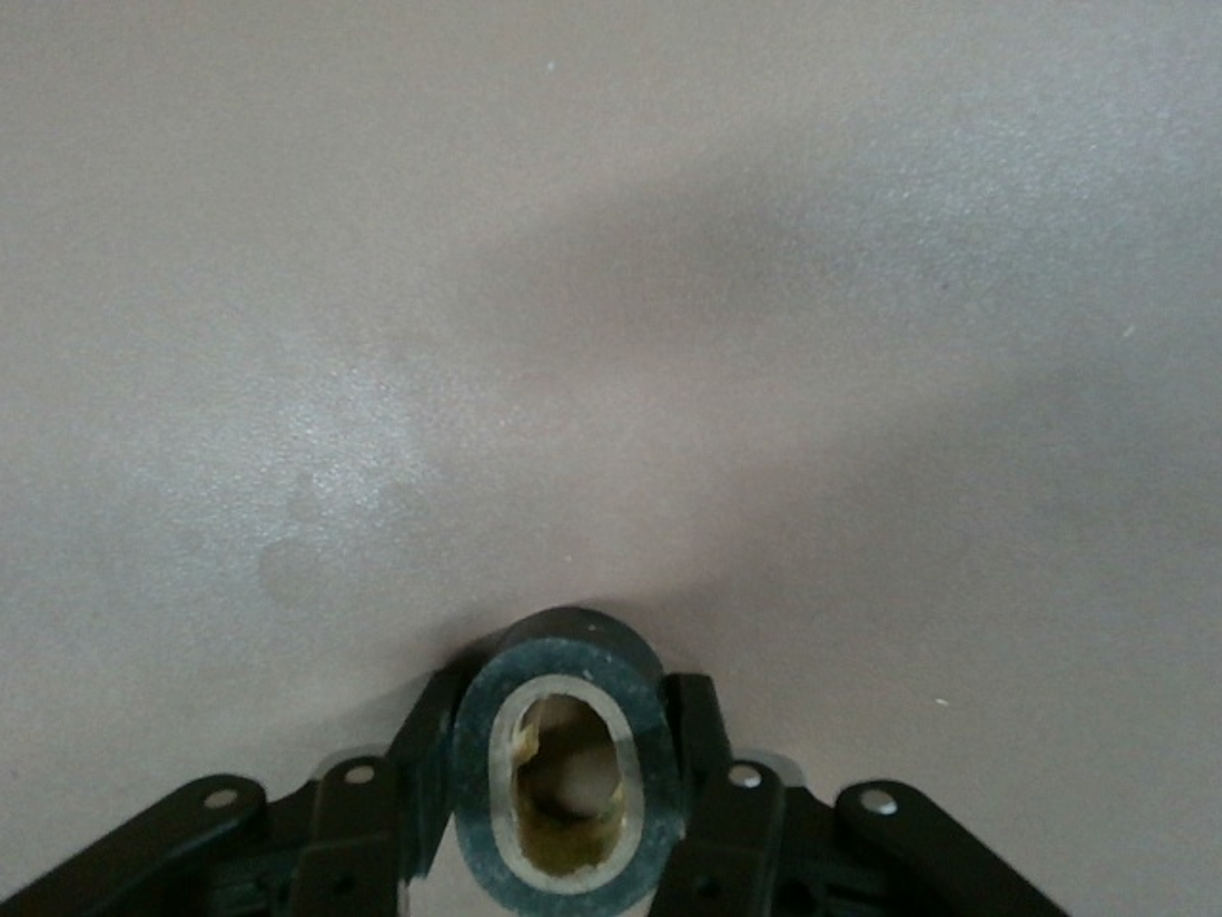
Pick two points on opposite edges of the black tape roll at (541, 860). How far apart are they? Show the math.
Physical span ≈ 4.1 cm
Edges: (451, 772), (674, 754)
Span in pixels = √((674 − 451)² + (772 − 754)²) = 224 px
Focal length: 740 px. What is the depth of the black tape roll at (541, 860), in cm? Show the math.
Distance = focal length × physical span ÷ span in pixels = 740 × 4.1 ÷ 224 = 13.5 cm
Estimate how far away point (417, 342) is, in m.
0.143
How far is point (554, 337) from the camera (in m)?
0.143
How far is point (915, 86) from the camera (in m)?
0.136
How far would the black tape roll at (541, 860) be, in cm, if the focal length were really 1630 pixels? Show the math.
Distance = focal length × physical span ÷ span in pixels = 1630 × 4.1 ÷ 224 = 29.8 cm
